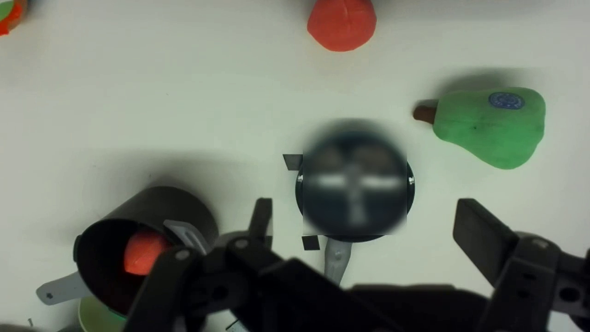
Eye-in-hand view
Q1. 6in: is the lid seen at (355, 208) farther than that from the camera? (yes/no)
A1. Yes

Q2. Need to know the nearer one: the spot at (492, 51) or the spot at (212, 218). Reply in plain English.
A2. The spot at (492, 51), it seems.

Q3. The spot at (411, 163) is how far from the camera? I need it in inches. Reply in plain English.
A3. About 13.2in from the camera.

